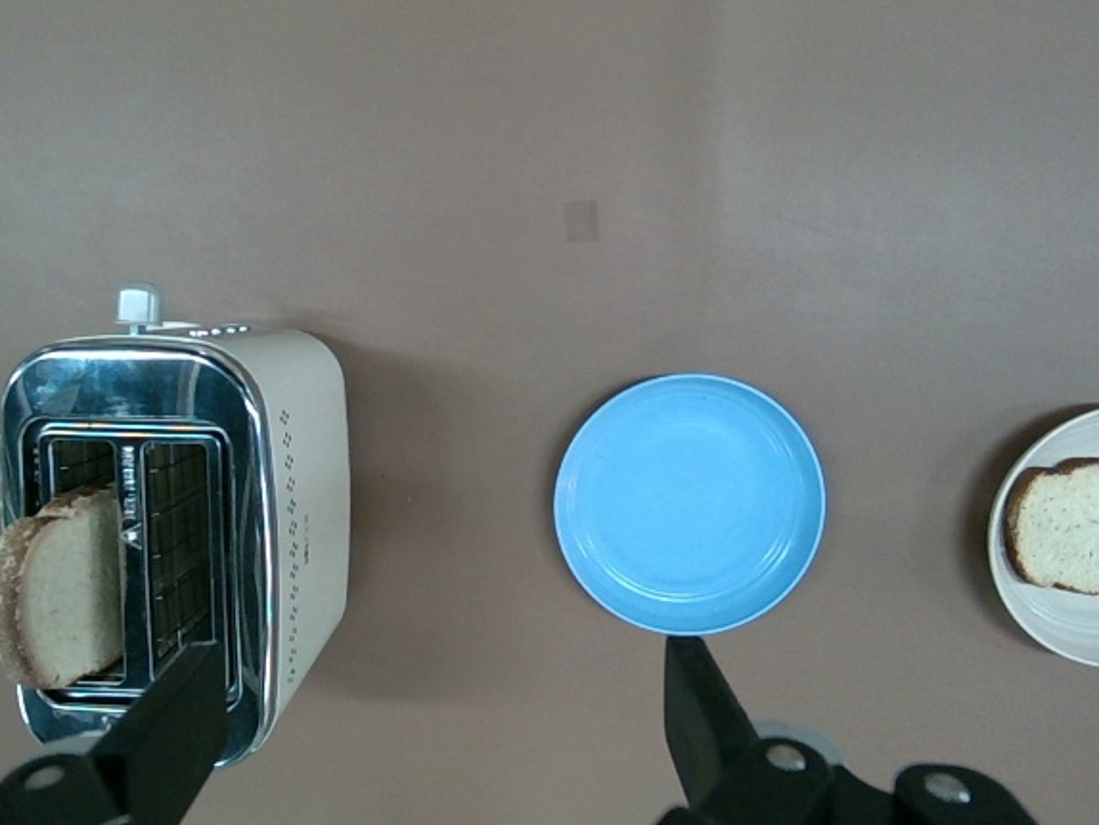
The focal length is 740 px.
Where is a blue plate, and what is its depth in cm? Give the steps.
Pixel: (690, 487)
Endpoints: (556, 505), (824, 505)
Size in pixels = 824 - 556 = 268 px
Physical size ≈ 19.7 cm
Depth = focal length * physical size / size in pixels = 740 * 19.7 / 268 = 54.4 cm
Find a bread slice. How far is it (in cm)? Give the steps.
Pixel: (56, 563)
Endpoints: (55, 498), (55, 686)
Size in pixels = 686 - 498 = 188 px
Physical size ≈ 9.8 cm
Depth = focal length * physical size / size in pixels = 740 * 9.8 / 188 = 38.6 cm
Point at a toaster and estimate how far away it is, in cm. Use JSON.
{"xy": [213, 425], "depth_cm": 39.4}
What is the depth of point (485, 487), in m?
0.577
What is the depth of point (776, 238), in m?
0.547
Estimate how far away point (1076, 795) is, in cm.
57.7
